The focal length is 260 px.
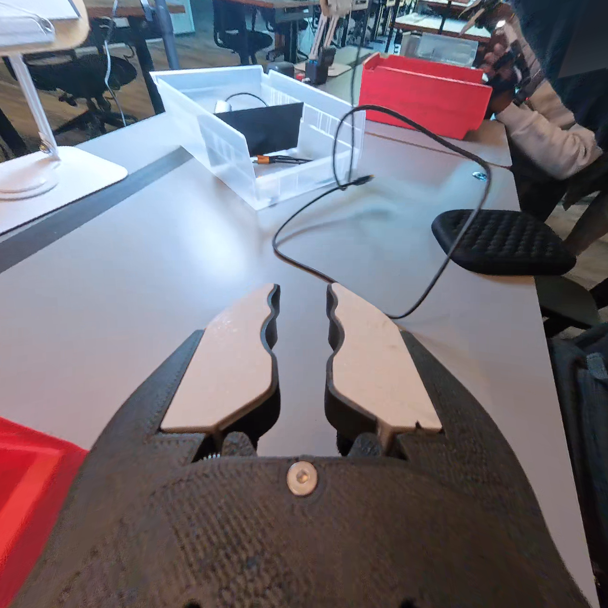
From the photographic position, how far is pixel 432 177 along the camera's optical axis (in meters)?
0.490

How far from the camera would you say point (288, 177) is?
1.161 feet

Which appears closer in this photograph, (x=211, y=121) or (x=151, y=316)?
(x=151, y=316)

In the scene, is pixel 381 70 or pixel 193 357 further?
pixel 381 70

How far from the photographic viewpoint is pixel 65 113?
2.218 meters

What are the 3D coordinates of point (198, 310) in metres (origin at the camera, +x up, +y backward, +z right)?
(-0.007, -0.263, -0.109)

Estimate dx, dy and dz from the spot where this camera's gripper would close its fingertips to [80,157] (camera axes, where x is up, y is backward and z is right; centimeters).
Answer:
(23.4, -27.8, -36.9)

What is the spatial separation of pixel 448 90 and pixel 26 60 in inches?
92.16

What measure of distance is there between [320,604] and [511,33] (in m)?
0.964

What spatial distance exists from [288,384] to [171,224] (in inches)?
10.63

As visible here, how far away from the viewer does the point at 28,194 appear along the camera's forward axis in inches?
13.49

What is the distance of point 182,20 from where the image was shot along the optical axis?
4563 millimetres

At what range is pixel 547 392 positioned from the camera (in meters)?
0.238

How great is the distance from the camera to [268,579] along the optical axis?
38mm

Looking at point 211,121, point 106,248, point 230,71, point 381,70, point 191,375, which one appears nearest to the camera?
point 191,375

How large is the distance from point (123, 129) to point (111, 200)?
0.859ft

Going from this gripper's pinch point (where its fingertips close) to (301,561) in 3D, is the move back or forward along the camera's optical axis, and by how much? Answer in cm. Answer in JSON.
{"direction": "back", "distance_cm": 10.4}

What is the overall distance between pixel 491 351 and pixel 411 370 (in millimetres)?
244

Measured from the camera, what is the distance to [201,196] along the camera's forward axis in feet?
1.279

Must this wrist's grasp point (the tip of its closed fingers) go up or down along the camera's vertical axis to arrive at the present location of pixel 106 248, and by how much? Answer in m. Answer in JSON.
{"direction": "up", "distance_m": 0.058}

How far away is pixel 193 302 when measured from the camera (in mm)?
269

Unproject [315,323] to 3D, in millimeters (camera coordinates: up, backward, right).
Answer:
(-20, -265, 12)

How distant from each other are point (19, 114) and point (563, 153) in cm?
362.6

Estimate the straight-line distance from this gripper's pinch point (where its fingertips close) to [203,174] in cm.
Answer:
38.9

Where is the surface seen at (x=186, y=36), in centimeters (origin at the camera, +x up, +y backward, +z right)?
(485.4, -463.0, -213.5)

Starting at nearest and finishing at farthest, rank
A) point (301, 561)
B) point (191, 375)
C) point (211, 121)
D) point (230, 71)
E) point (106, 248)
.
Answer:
point (301, 561), point (191, 375), point (106, 248), point (211, 121), point (230, 71)

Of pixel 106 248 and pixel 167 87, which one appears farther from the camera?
pixel 167 87
